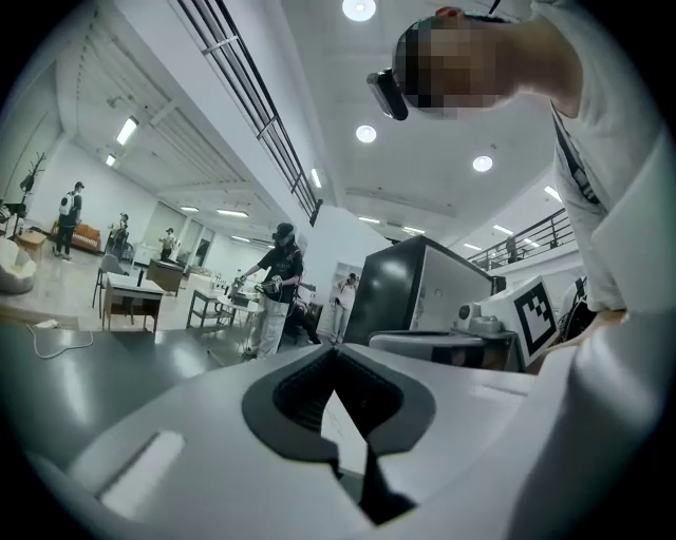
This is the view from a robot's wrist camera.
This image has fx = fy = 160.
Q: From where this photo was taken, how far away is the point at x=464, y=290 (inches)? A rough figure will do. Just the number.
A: 22
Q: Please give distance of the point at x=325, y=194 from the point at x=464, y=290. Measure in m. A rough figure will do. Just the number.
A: 6.92
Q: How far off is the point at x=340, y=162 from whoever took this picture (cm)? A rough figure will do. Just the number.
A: 538
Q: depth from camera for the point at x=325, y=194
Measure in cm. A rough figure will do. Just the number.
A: 662
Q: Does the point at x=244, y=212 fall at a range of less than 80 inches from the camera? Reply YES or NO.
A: NO.
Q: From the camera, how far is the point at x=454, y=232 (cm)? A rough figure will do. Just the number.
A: 661
